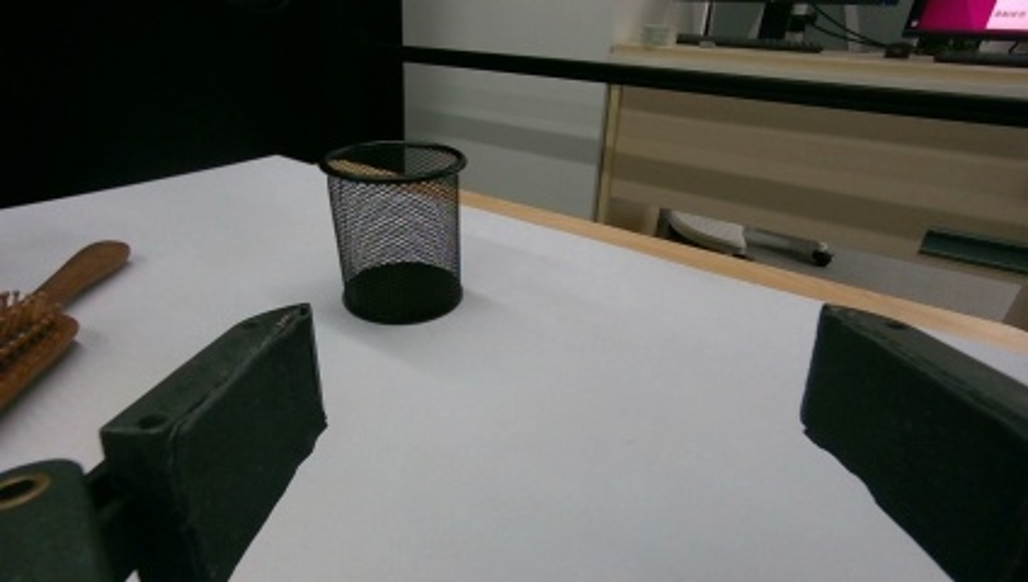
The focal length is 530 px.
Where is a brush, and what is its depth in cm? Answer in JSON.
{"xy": [56, 311], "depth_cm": 29.5}
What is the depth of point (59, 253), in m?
0.409
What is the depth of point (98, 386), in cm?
26.9
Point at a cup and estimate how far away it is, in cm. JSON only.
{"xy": [396, 229], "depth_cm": 30.7}
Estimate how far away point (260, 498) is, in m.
0.072
